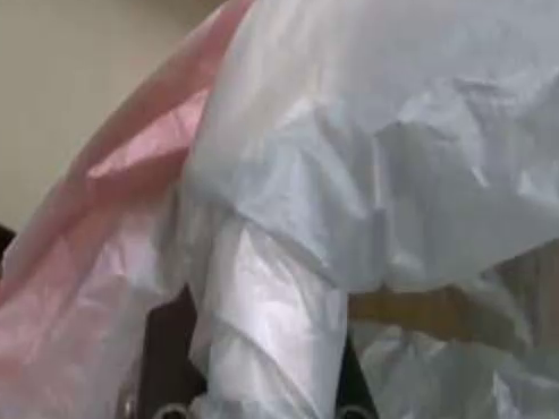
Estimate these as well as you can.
* **the spot at pixel (201, 8) camera depth:** 270 millimeters
* **the spot at pixel (57, 56) z distance from camera:** 275 millimeters
* **the spot at pixel (124, 57) z distance from camera:** 277 millimeters
* **lens-to-spot at pixel (8, 27) distance:** 268 millimeters
* **the spot at pixel (59, 68) distance to camera:** 277 millimeters
* **camera depth of the spot at pixel (16, 109):** 284 millimeters
* **distance the spot at pixel (59, 68) to the spot at pixel (57, 56):** 5 millimeters
